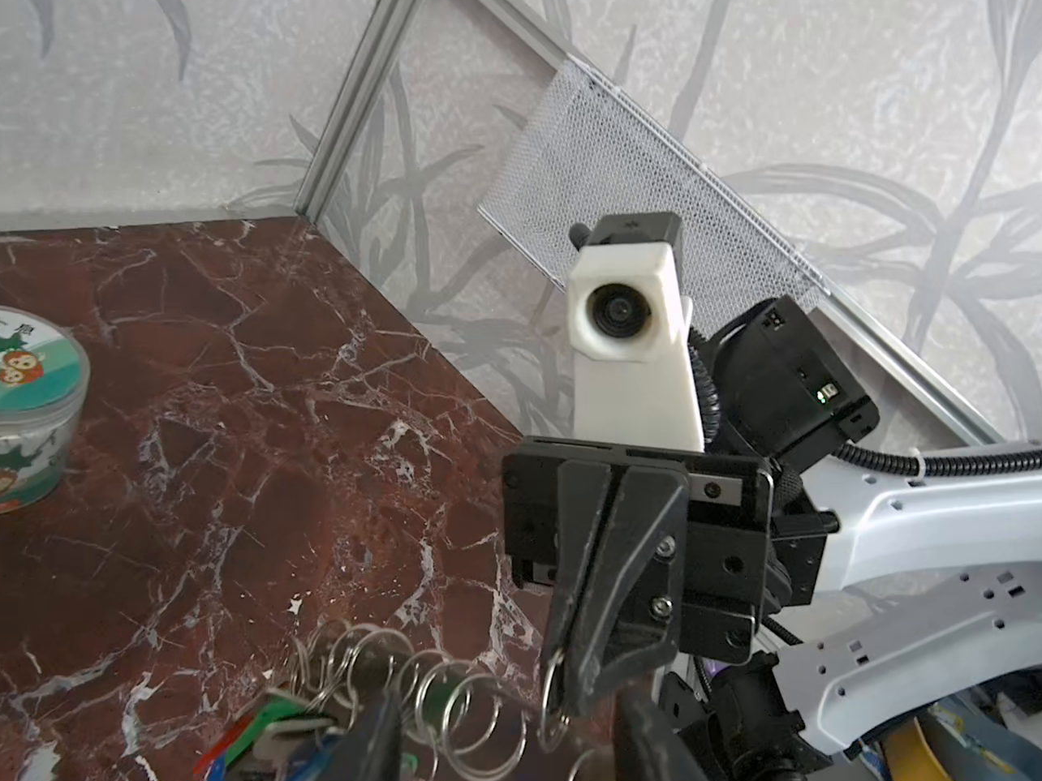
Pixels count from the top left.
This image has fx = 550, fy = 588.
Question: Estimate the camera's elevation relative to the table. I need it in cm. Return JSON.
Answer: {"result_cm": 38.2}

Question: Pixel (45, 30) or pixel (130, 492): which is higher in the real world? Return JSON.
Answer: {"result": "pixel (45, 30)"}

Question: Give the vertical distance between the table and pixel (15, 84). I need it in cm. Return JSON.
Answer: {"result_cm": 9.8}

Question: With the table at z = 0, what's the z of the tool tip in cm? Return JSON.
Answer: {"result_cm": 30.2}

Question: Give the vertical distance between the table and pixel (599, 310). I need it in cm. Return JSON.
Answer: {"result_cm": 32.8}

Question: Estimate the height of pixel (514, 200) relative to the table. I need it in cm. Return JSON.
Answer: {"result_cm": 22.7}

